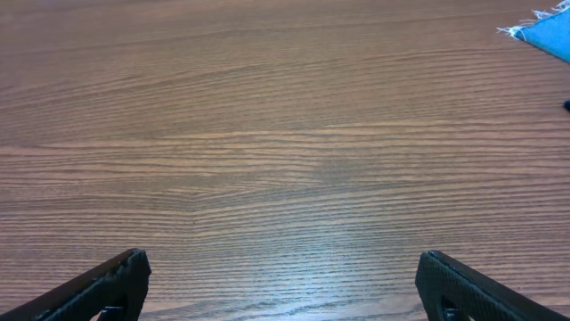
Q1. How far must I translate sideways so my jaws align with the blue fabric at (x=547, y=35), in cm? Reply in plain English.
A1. Measured left/right from the fingertips, the blue fabric at (x=547, y=35) sits 31.9cm to the right.

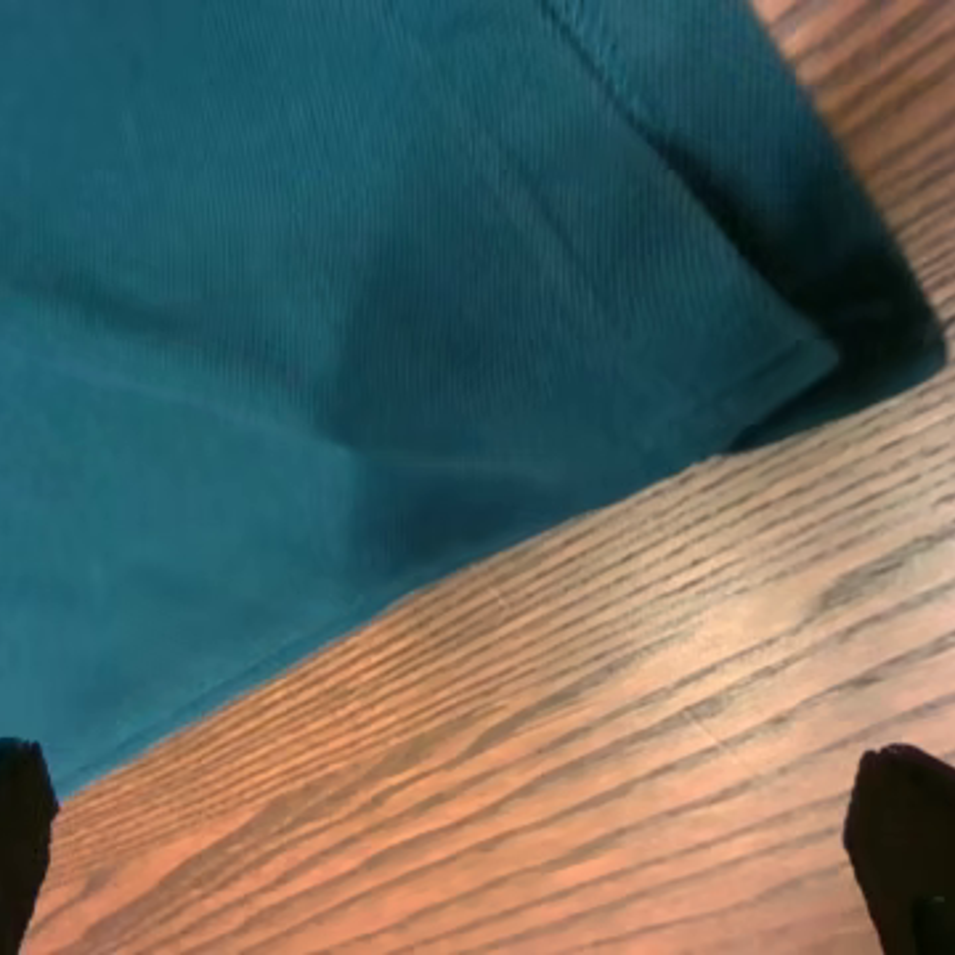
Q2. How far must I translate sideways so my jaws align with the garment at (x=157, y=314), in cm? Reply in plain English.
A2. Measured left/right from the fingertips, the garment at (x=157, y=314) sits 5.5cm to the left.

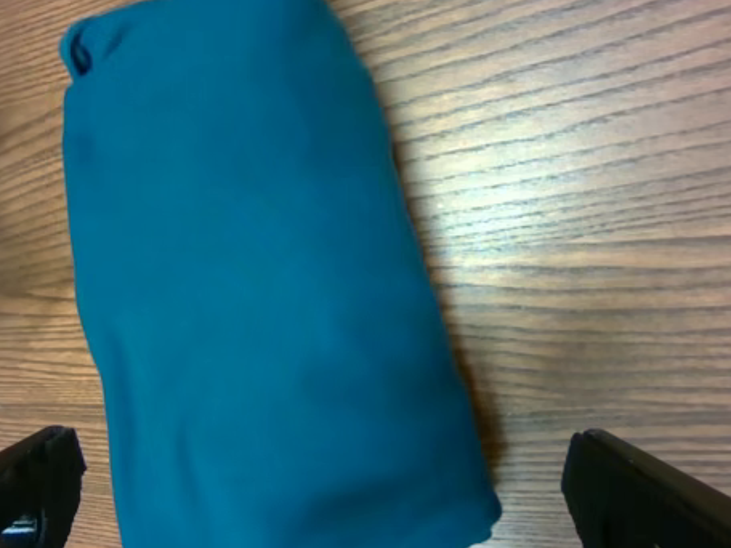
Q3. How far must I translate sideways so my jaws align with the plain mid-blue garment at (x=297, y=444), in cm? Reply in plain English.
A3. Measured left/right from the fingertips, the plain mid-blue garment at (x=297, y=444) sits 1.0cm to the left.

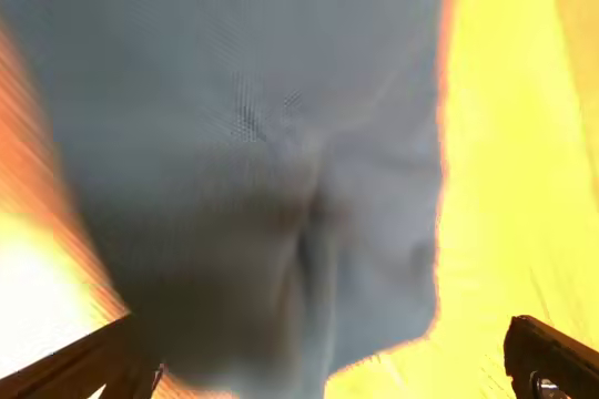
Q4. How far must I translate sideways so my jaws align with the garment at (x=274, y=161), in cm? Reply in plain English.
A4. Measured left/right from the fingertips, the garment at (x=274, y=161) sits 4.5cm to the left.

